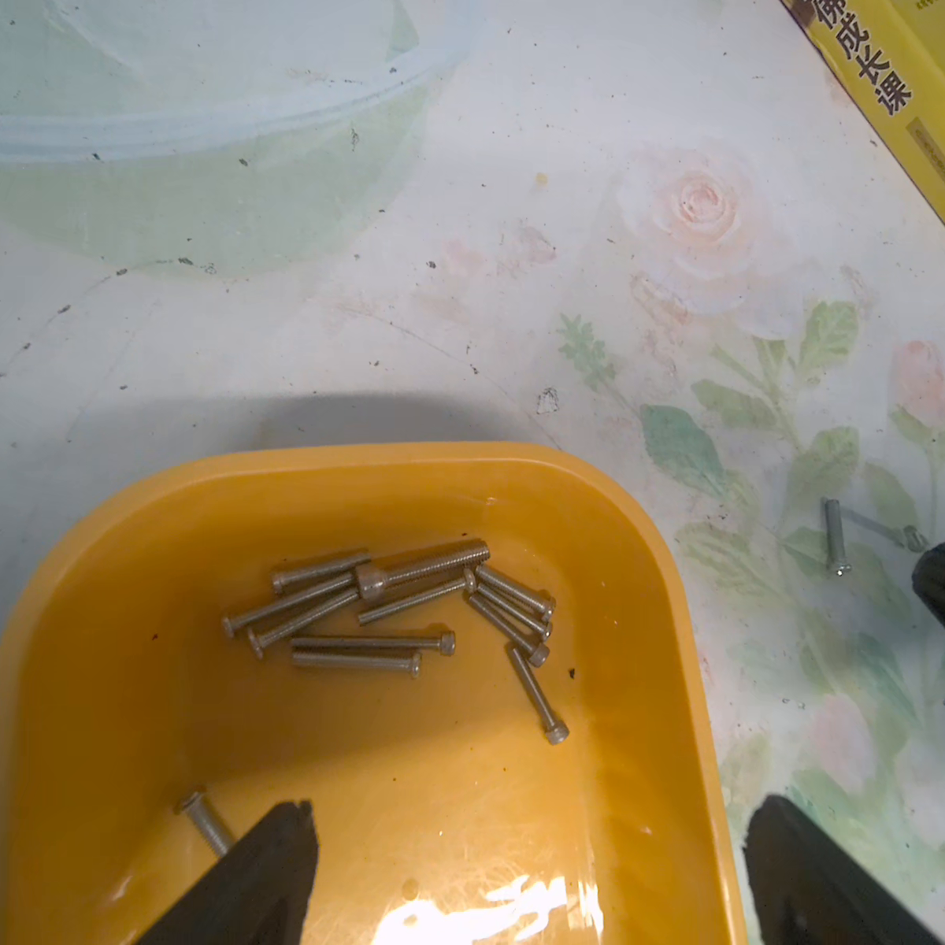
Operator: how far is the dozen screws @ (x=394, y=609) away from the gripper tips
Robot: Distance from the claw tips to the dozen screws @ (x=394, y=609) is estimated at 4.1 inches.
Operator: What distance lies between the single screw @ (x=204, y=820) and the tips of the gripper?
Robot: The distance from the fingertips to the single screw @ (x=204, y=820) is 4.9 inches.
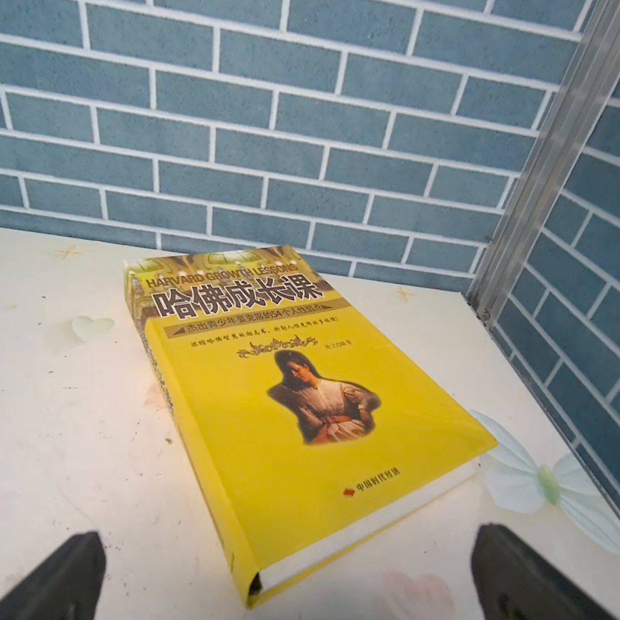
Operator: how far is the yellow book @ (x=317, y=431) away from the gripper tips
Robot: Distance from the claw tips to the yellow book @ (x=317, y=431) is estimated at 5.4 inches.
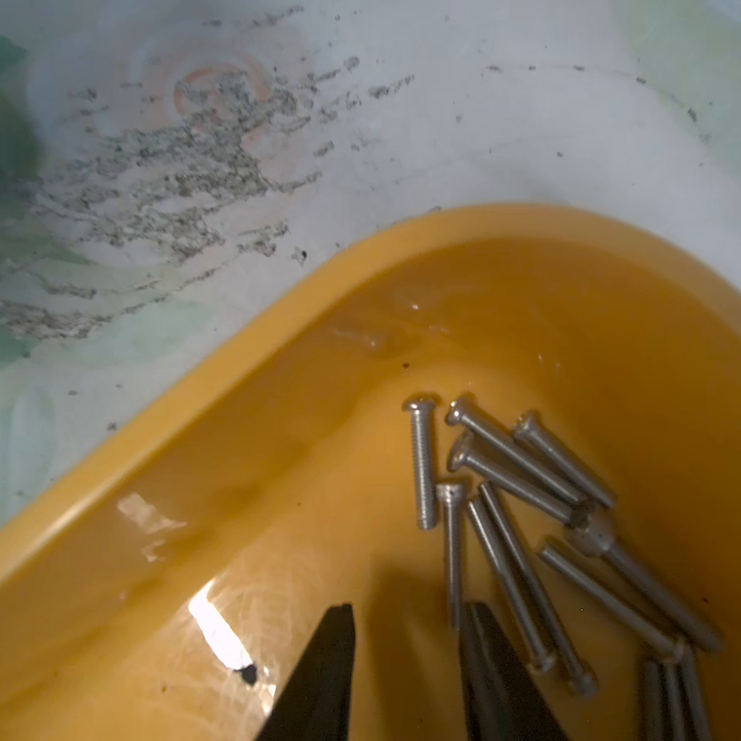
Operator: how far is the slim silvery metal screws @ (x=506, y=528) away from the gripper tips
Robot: Distance from the claw tips to the slim silvery metal screws @ (x=506, y=528) is estimated at 1.5 inches.
